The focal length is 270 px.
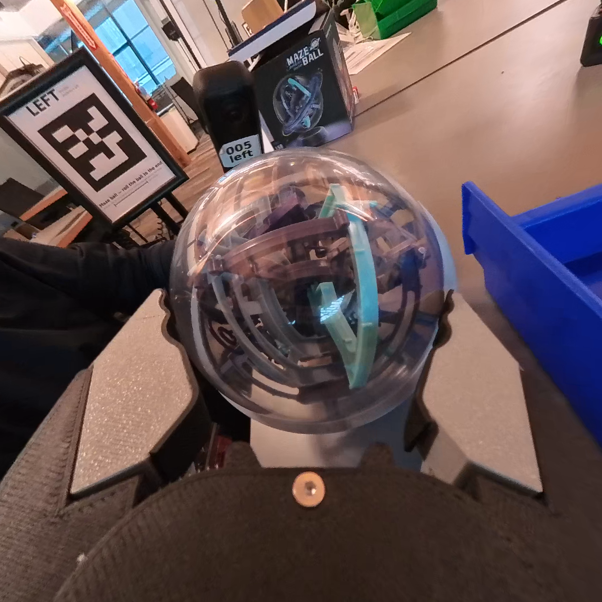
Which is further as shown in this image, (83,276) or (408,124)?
(408,124)

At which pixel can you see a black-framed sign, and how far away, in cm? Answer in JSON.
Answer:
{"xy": [88, 137], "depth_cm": 64.8}

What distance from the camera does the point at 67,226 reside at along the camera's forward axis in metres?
1.518

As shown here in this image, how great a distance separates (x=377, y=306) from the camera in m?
0.107

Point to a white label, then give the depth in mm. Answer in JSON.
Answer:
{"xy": [240, 152], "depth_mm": 258}

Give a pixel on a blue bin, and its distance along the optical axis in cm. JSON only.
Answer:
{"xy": [558, 279], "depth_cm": 10.3}

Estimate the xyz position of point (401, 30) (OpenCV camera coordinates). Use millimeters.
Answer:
(337, -898, 896)

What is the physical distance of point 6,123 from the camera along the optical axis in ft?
1.973

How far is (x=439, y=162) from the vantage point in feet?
1.162

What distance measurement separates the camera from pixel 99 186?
0.680 meters

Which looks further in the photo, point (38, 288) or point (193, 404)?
point (38, 288)

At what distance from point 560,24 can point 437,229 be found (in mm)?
634

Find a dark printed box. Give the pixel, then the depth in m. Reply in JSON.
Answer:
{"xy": [299, 89], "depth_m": 0.508}

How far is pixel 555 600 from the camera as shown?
0.037 m

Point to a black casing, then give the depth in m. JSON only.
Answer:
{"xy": [227, 100], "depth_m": 0.209}

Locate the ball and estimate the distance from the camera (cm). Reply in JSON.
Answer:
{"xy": [309, 297], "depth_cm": 11.8}

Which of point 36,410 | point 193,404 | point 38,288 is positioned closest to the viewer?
point 193,404

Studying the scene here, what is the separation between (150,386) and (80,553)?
1.40 inches

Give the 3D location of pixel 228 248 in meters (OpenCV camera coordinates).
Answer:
(-0.033, -0.024, 0.125)

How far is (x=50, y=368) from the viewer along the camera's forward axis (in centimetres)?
29.5

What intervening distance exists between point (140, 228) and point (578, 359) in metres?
4.497

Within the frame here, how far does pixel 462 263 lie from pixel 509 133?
8.66 inches

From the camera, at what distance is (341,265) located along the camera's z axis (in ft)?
0.384
